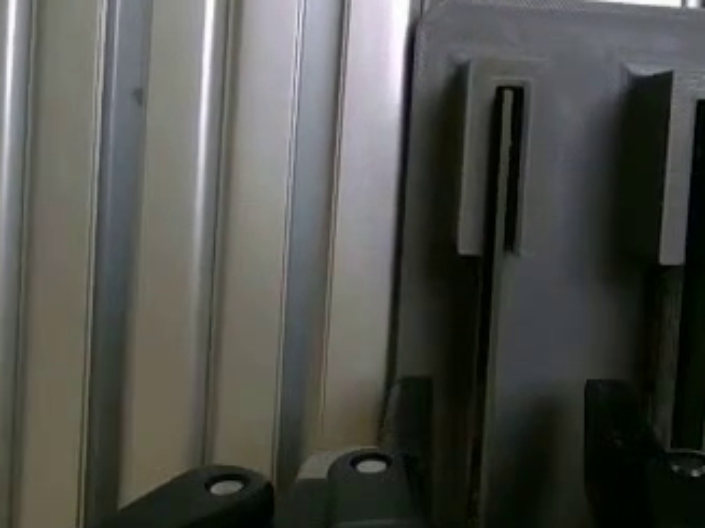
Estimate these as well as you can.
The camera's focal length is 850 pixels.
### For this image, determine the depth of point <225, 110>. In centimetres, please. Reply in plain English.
18.0 centimetres from the camera.

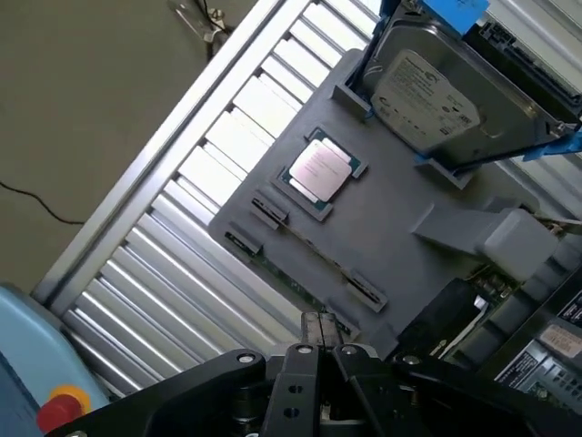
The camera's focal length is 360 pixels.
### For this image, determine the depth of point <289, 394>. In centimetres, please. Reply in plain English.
8.1 centimetres from the camera.

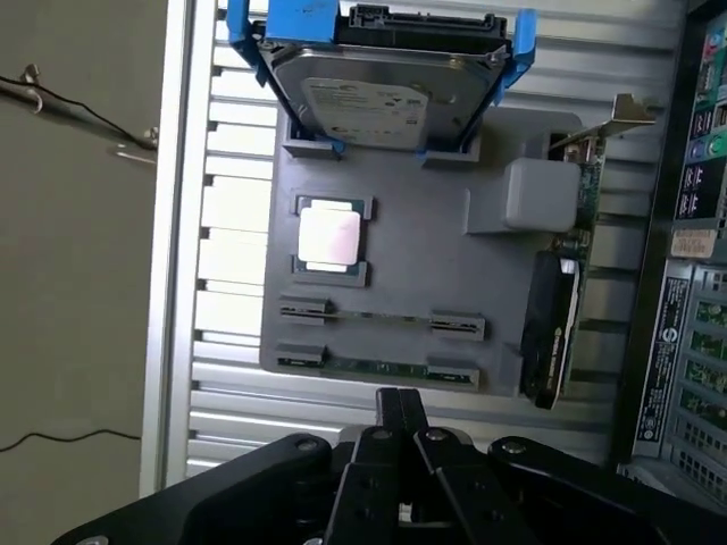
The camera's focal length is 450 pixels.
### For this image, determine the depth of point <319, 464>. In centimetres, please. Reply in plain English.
9.8 centimetres from the camera.

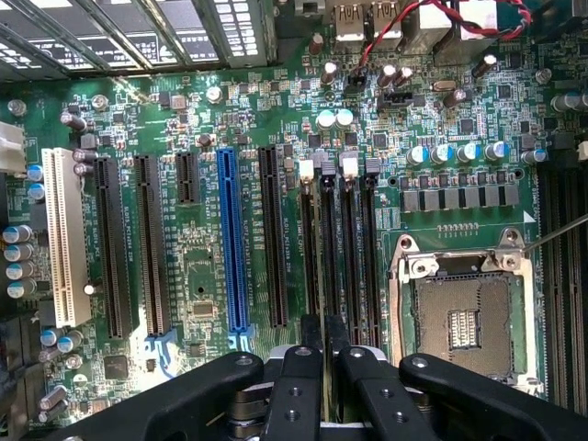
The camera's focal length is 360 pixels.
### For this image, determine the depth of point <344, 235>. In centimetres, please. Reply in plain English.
18.7 centimetres from the camera.

